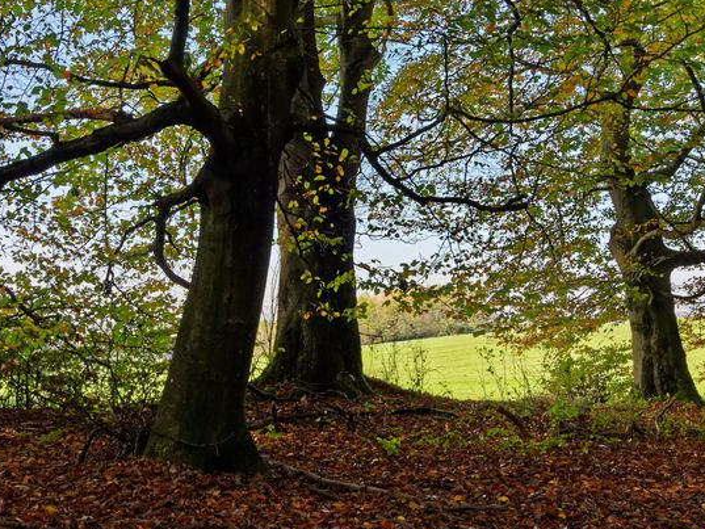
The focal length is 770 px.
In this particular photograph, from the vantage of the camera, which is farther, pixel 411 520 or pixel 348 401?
pixel 348 401

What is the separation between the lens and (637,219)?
54.3 feet

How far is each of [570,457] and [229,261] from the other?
16.1 ft

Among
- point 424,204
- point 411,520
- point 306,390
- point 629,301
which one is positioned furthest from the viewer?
point 629,301

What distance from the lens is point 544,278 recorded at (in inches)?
660

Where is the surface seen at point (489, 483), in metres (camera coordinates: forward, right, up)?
(7.84, 1.35, -2.15)

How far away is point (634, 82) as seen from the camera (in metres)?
8.38

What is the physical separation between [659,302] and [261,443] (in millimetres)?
10572

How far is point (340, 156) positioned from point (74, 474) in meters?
4.74

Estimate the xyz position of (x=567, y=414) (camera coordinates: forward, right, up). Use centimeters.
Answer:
(1142, 312, -215)

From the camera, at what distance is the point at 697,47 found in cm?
749

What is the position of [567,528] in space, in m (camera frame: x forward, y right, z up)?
(6.57, 1.77, -2.16)

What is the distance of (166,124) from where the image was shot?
21.2ft

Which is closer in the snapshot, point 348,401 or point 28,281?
point 28,281

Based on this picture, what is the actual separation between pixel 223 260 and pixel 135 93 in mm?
3804

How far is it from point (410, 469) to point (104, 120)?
467cm

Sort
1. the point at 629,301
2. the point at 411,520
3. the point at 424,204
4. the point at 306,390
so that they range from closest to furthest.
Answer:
the point at 411,520, the point at 424,204, the point at 306,390, the point at 629,301

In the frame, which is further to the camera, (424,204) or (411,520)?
(424,204)

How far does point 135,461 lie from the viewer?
276 inches

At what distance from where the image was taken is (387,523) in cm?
629

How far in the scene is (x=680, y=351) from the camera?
53.7 feet

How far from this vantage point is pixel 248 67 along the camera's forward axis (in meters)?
7.14

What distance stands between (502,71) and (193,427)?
23.6ft
